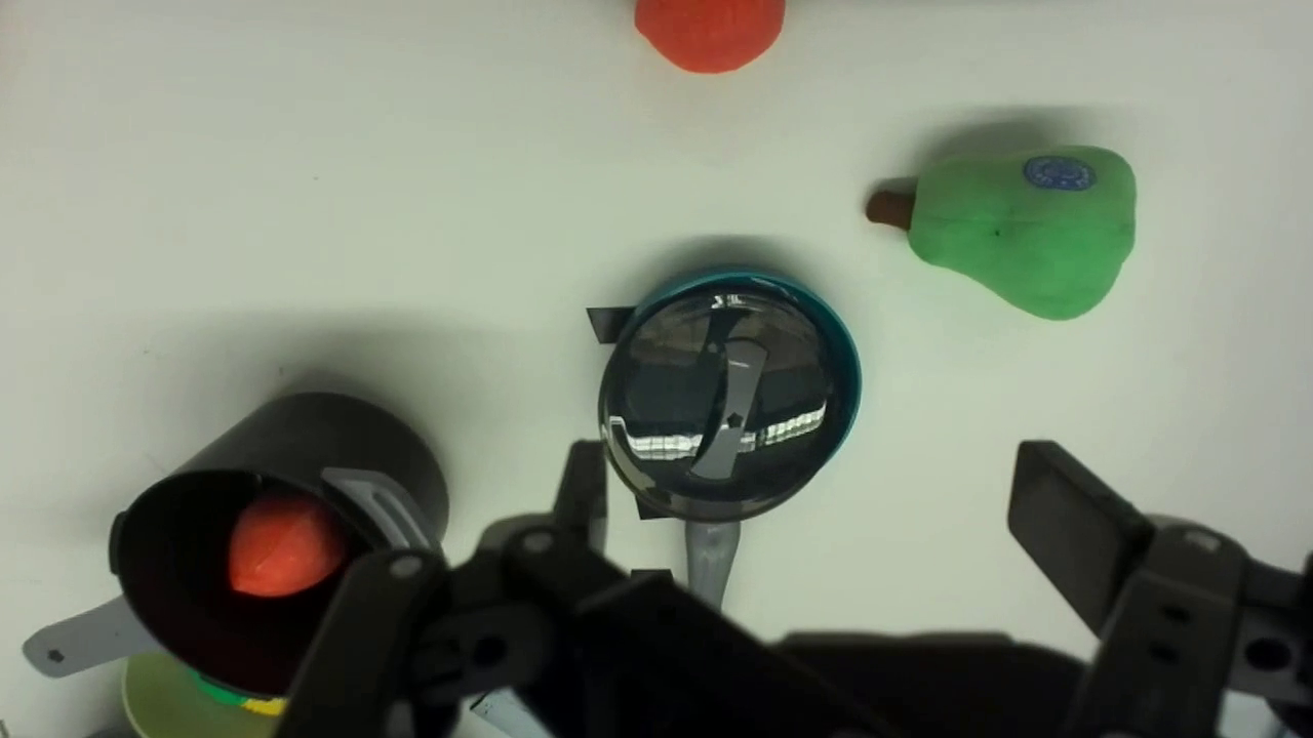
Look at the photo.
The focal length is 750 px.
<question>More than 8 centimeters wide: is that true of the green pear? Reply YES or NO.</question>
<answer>NO</answer>
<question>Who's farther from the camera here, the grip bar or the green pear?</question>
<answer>the grip bar</answer>
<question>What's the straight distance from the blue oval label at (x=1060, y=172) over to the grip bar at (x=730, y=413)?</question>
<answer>16.0 centimeters</answer>
